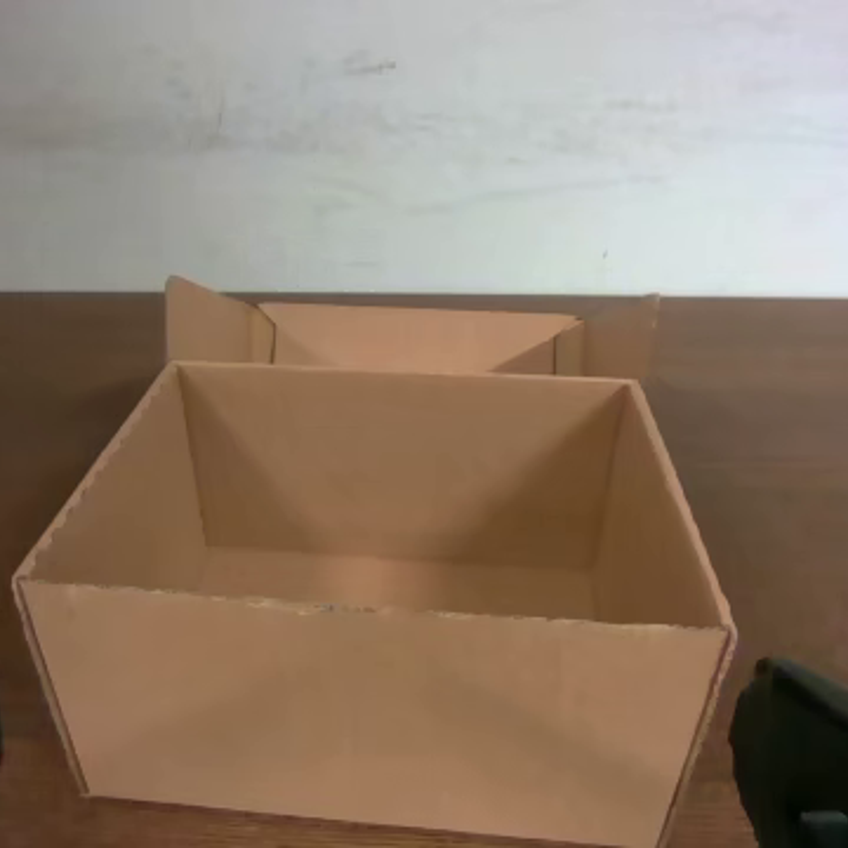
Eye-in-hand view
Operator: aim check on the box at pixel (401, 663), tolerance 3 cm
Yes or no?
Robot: No.
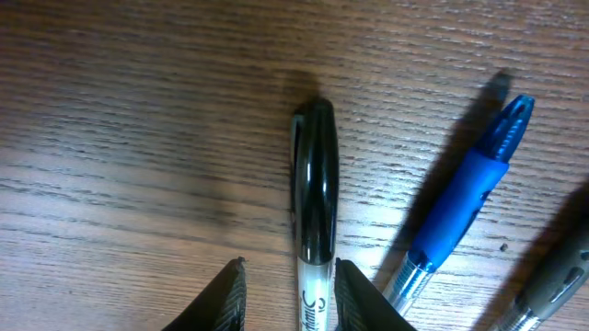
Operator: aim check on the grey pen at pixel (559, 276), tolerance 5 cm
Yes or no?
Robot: No.
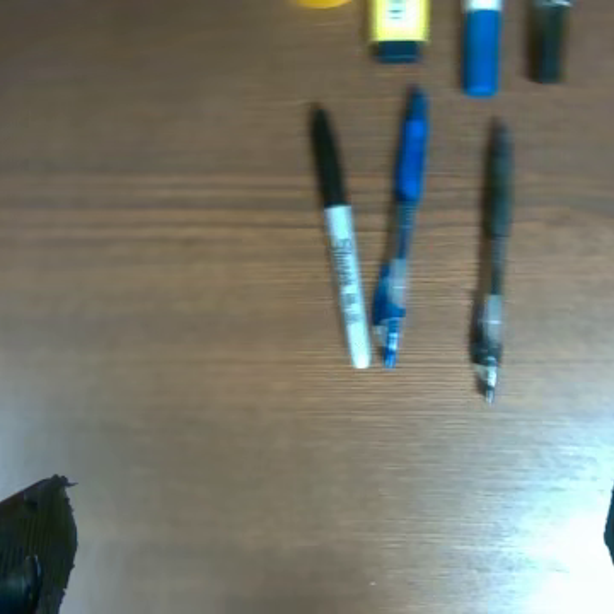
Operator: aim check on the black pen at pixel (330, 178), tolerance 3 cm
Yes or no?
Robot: Yes.
